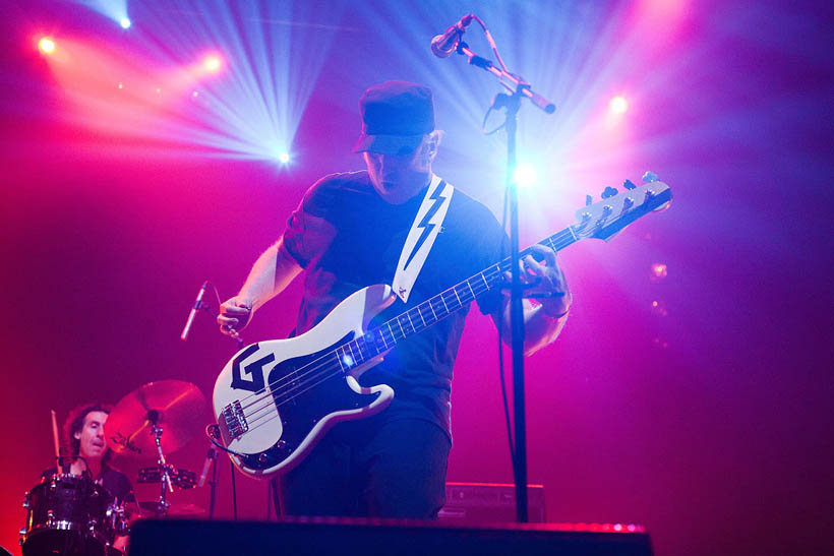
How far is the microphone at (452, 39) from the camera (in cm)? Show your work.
Opposite edges: (430, 46), (473, 16)
Actual size parallel to the image plane ≈ 21.1 cm
Apparent size = √((473 - 430)² + (46 - 16)²) = 52 px
Focal length ≈ 630 px
Distance from the camera = focal length · actual size / apparent size = 630 · 21.1 / 52 = 255.6 cm
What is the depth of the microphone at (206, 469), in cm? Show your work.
Opposite edges: (214, 446), (200, 487)
Actual size parallel to the image plane ≈ 32.4 cm
Apparent size = √((214 - 200)² + (487 - 446)²) = 43 px
Distance from the camera = focal length · actual size / apparent size = 630 · 32.4 / 43 = 474.7 cm
